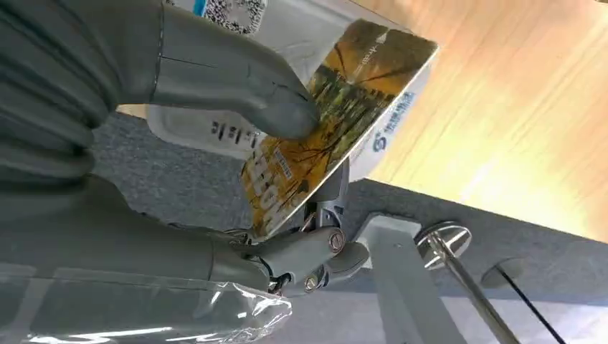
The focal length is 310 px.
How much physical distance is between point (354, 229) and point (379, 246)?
12.9 centimetres

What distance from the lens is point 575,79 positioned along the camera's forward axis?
20.4cm

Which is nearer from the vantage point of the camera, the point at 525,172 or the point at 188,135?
the point at 188,135

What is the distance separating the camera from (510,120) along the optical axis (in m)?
0.212

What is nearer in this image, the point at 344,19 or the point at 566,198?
the point at 344,19

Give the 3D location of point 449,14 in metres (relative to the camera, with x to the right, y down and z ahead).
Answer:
(0.075, -0.083, 0.160)

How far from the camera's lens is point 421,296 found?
1087mm

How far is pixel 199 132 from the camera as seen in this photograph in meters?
0.177

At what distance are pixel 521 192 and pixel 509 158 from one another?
4.8cm

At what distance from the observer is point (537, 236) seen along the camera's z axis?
171.8cm

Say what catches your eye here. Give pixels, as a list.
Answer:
- yellow-orange card (337,122)

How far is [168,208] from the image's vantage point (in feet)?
3.509

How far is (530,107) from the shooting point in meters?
0.209

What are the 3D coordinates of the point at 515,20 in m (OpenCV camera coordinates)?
(0.117, -0.085, 0.170)

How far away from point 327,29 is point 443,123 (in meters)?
0.100

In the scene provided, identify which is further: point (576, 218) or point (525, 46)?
point (576, 218)

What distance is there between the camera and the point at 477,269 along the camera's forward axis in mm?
1787

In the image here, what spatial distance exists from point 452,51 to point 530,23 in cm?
4.7
